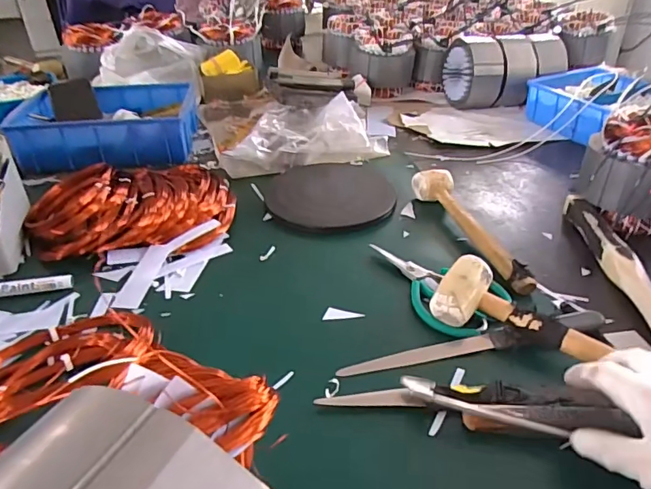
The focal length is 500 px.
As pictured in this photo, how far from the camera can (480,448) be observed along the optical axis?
1.289 ft

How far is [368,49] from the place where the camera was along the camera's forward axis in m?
1.153

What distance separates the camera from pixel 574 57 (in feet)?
4.523

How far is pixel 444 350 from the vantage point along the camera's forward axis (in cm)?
49.9

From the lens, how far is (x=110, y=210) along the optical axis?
27.01 inches

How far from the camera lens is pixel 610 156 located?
2.231 feet

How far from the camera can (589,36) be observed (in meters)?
1.334

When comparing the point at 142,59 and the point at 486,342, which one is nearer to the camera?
the point at 486,342

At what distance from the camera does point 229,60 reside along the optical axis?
113.3 centimetres

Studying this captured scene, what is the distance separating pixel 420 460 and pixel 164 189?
0.510 metres

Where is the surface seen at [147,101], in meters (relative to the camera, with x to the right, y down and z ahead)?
(-0.355, -0.284, 0.998)

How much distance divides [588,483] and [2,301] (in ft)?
1.997

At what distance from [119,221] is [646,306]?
0.641 metres

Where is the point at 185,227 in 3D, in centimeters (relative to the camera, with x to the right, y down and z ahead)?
(-19.2, -2.3, 68.3)

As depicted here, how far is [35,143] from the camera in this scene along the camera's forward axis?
829mm

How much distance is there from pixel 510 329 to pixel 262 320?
10.18 inches

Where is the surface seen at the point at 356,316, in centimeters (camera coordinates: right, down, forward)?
(3.4, 7.8, 54.3)

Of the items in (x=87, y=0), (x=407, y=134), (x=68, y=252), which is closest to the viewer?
(x=68, y=252)

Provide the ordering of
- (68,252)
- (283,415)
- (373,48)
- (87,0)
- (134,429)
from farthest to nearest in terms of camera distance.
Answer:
(87,0), (373,48), (68,252), (283,415), (134,429)

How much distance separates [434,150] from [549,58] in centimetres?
43.7

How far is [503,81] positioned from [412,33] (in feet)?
0.839

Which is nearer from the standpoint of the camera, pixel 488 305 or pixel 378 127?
pixel 488 305

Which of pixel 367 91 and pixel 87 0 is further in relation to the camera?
pixel 87 0
